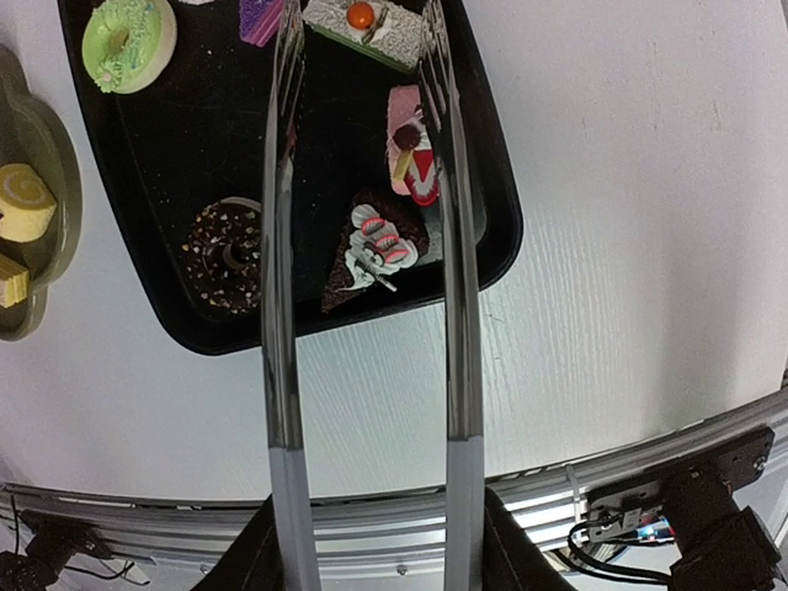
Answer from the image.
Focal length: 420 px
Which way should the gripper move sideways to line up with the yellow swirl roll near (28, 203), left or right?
left
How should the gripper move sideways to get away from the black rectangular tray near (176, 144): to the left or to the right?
right
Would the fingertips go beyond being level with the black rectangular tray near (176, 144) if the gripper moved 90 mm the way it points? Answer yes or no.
no
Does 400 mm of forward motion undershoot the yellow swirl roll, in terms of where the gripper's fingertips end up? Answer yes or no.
no
